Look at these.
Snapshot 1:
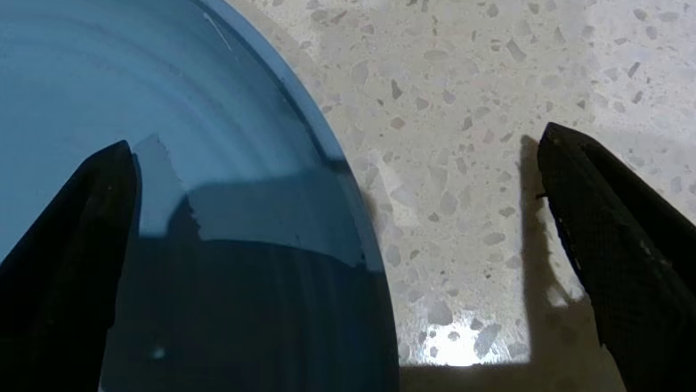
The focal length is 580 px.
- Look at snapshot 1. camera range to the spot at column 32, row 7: 132 mm
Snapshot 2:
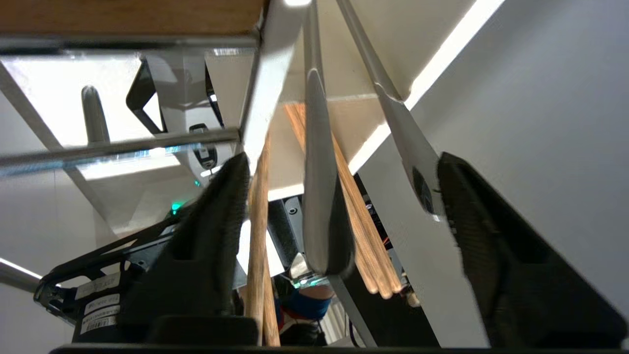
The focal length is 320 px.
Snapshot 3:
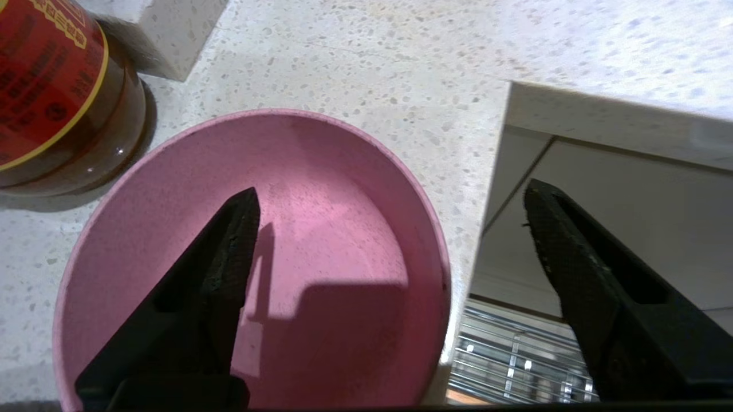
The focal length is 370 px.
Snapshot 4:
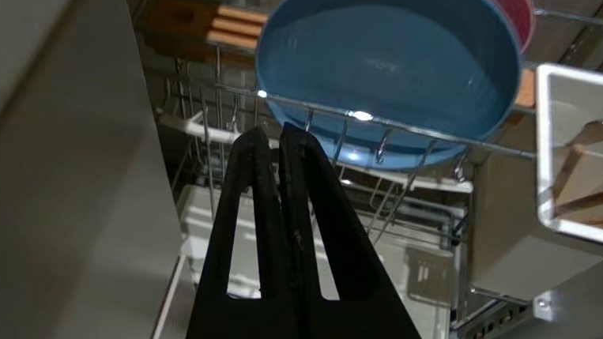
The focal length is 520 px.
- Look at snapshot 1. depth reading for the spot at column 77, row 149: 129 mm
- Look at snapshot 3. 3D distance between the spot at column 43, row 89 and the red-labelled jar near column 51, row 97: 4 mm
